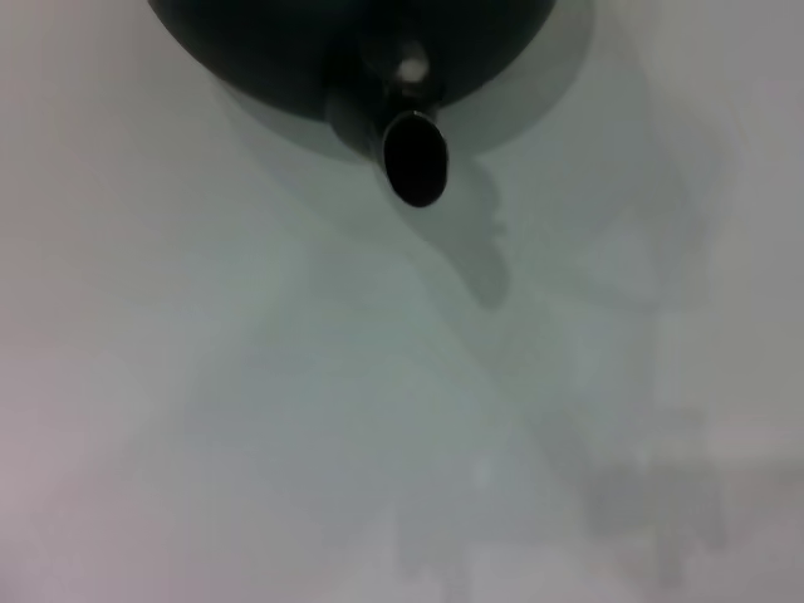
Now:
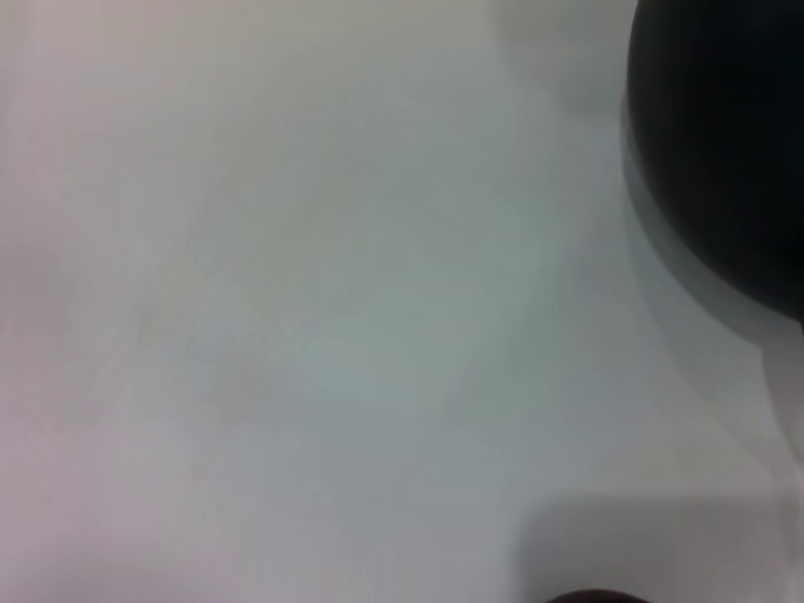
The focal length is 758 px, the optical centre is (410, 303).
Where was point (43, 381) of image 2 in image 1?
out of view
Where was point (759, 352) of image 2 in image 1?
[354, 161]
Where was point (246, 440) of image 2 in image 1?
out of view
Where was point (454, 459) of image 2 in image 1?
[109, 340]
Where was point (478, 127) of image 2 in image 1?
[45, 61]
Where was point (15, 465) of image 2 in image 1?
out of view
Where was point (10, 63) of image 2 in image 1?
out of view
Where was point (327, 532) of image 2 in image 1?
[9, 439]
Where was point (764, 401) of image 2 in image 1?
[370, 198]
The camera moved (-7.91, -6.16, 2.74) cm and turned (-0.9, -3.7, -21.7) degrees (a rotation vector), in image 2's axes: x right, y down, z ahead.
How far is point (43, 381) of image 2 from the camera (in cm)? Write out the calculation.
Match in image 1: out of view, so can't triangulate
Depth ≈ 18.2 cm
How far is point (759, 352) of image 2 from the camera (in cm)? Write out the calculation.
Match in image 1: (354, 161)
Lens distortion: small
Corrected for the turn = (354, 161) rotated by (0.9, 3.7, 21.7) degrees = (461, 147)
Disparity in x = 461 − 759 = -298 px
Pixels from centre = 461 − 410 = 51 px
Depth = (focal length × move right − pixels from centre × move ahead) / disparity = (758 × (-7.91) − 51 × 2.74) / (-298) = (-5995.78 − 139.74) / (-298) = -6135.52 / (-298) = 20.6 cm
